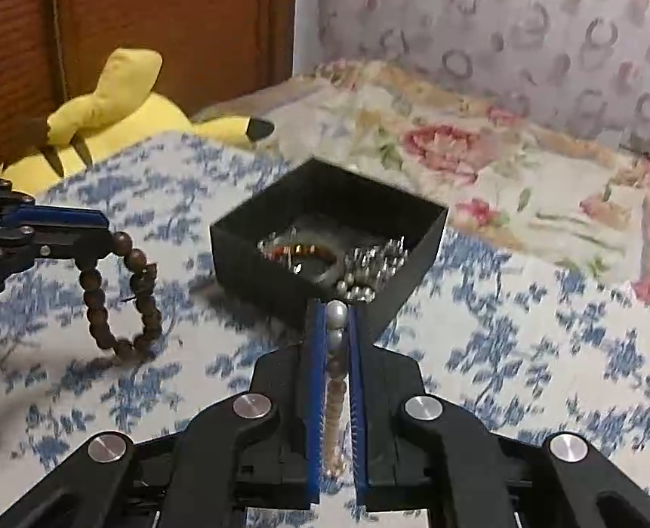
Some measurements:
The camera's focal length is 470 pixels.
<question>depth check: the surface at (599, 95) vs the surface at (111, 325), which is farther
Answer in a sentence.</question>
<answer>Of the surface at (599, 95) and the surface at (111, 325), the more distant from the viewpoint is the surface at (599, 95).</answer>
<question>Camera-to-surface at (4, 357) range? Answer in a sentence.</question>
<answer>The surface at (4, 357) has a depth from the camera of 28.1 centimetres.</answer>
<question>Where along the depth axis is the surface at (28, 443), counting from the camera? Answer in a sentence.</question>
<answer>The surface at (28, 443) appears at a camera distance of 23.6 centimetres.</answer>
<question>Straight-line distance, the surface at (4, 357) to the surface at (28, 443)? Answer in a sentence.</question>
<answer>The real-world distance between the surface at (4, 357) and the surface at (28, 443) is approximately 8.0 centimetres.</answer>
